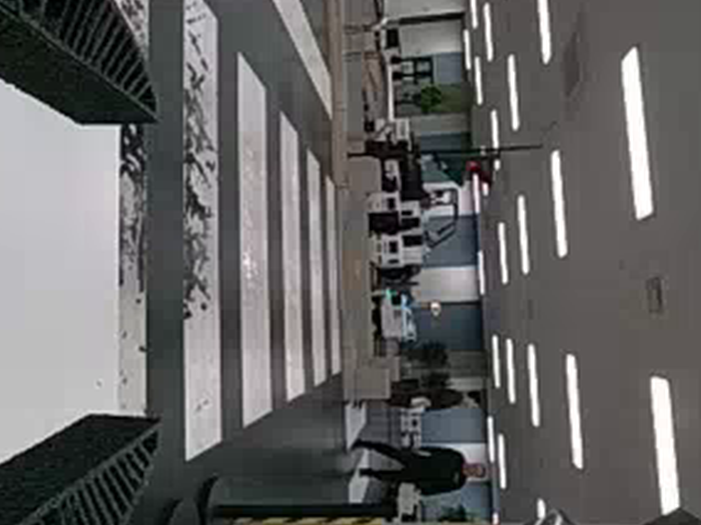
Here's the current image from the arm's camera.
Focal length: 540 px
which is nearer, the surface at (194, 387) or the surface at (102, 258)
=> The surface at (102, 258) sits closer.
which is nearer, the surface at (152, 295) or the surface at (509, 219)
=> The surface at (152, 295) sits closer.
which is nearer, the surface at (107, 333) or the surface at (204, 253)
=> The surface at (107, 333) sits closer.
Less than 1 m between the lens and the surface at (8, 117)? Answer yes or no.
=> Yes.
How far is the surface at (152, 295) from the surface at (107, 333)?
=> Just about 1.68 m.
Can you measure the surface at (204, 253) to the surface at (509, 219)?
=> Close to 8.33 m.
